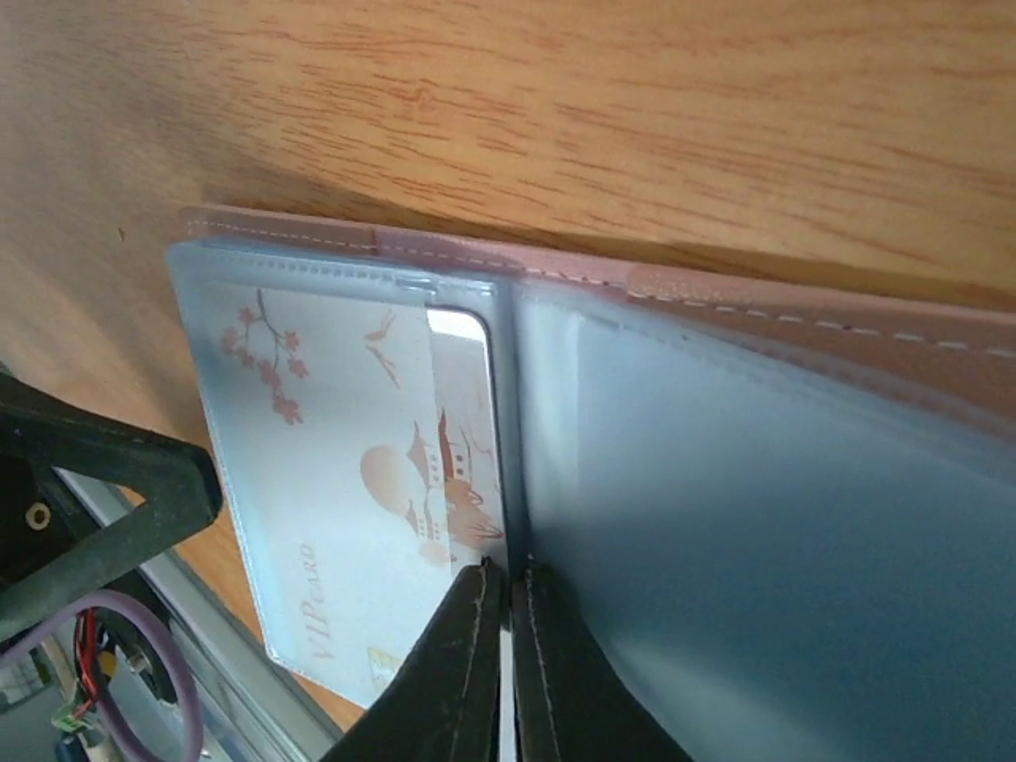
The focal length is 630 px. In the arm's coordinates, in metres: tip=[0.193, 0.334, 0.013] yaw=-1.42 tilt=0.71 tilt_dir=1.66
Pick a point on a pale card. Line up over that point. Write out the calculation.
Pale card: at (359, 461)
Where the gripper would land: (507, 597)
Gap right in the image ~ -0.025 m
Gap up in the image ~ 0.018 m
Image right, in the arm's axes = (cos(yaw), sin(yaw)) = (cos(-1.42), sin(-1.42)) = (0.150, -0.989)
Image up, in the arm's axes = (-sin(yaw), cos(yaw)) = (0.989, 0.150)
Move = gap right * image right + gap up * image up = -0.025 * (0.150, -0.989) + 0.018 * (0.989, 0.150) = (0.014, 0.027) m
Target = tip + move = (0.193, 0.334) + (0.014, 0.027) = (0.207, 0.361) m
Distance to move = sqrt(0.014**2 + 0.027**2) = 0.030 m
Lined up before the move (within 0.02 m)? 0.030 >= 0.02, so no
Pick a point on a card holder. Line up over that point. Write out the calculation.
Card holder: at (764, 477)
Where the gripper would land: (507, 597)
Gap right in the image ~ 0.033 m
Gap up in the image ~ 0.035 m
Image right, in the arm's axes = (cos(yaw), sin(yaw)) = (cos(-1.42), sin(-1.42)) = (0.150, -0.989)
Image up, in the arm's axes = (-sin(yaw), cos(yaw)) = (0.989, 0.150)
Move = gap right * image right + gap up * image up = 0.033 * (0.150, -0.989) + 0.035 * (0.989, 0.150) = (0.040, -0.027) m
Target = tip + move = (0.193, 0.334) + (0.040, -0.027) = (0.233, 0.307) m
Distance to move = sqrt(0.040**2 + (-0.027)**2) = 0.048 m
Lined up before the move (within 0.02 m)? 0.048 >= 0.02, so no
